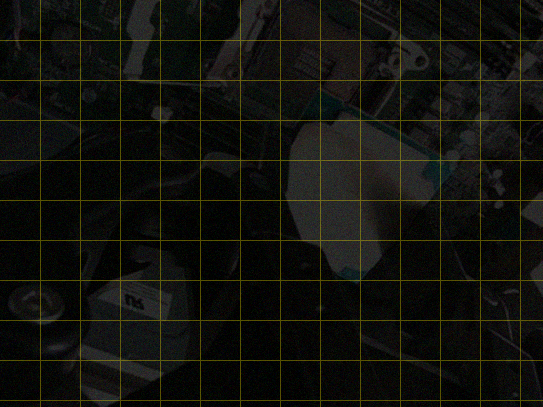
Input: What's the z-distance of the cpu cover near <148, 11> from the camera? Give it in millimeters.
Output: 207
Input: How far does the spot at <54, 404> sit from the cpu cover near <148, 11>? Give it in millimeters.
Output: 177
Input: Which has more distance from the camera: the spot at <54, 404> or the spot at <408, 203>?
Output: spot at <408, 203>
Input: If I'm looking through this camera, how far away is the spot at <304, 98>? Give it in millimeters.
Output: 274
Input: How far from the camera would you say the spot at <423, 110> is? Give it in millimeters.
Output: 271
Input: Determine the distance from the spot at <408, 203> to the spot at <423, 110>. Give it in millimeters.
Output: 138
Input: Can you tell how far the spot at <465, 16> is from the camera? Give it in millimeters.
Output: 245
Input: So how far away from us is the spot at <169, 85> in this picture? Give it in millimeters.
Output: 275
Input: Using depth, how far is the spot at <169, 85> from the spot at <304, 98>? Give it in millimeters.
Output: 72
